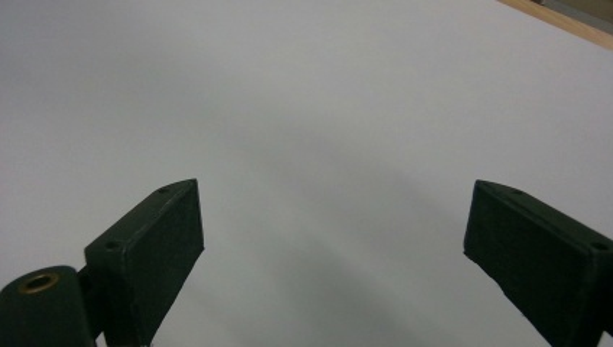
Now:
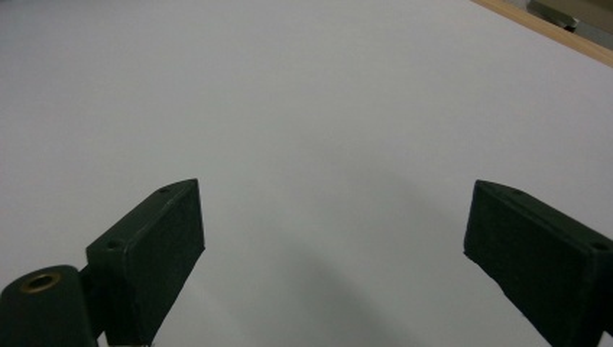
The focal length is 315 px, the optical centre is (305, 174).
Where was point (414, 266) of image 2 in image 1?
[368, 242]
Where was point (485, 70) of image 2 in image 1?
[445, 39]
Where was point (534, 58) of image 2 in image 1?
[494, 26]
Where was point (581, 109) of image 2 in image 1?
[542, 74]
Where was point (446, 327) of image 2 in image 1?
[401, 303]
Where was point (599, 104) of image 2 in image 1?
[558, 69]
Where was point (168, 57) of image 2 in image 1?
[102, 38]
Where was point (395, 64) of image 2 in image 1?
[351, 36]
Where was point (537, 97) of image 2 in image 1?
[497, 64]
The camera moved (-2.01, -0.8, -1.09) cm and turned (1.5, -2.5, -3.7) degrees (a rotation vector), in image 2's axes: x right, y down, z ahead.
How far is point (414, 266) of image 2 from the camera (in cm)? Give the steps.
Same point in image 1: (368, 242)
Lens distortion: small
Corrected for the turn = (368, 242) rotated by (-1.5, 2.5, 3.7) degrees = (378, 256)
Disparity in x = 378 - 414 = -36 px
Pixels from centre = 378 - 305 = 73 px
Depth = (focal length × move right - pixels from centre × move ahead) / disparity = (315 × (-2.01) - 73 × (-1.09)) / (-36) = (-633.15 - (-79.57)) / (-36) = -553.58 / (-36) = 15.4 cm
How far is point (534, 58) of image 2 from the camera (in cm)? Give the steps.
Same point in image 1: (494, 26)
Lens distortion: small
Corrected for the turn = (494, 26) rotated by (-1.5, 2.5, 3.7) degrees = (520, 45)
Disparity in x = 520 - 534 = -14 px
Pixels from centre = 520 - 305 = 215 px
Depth = (focal length × move right - pixels from centre × move ahead) / disparity = (315 × (-2.01) - 215 × (-1.09)) / (-14) = (-633.15 - (-234.35)) / (-14) = -398.8 / (-14) = 28.5 cm
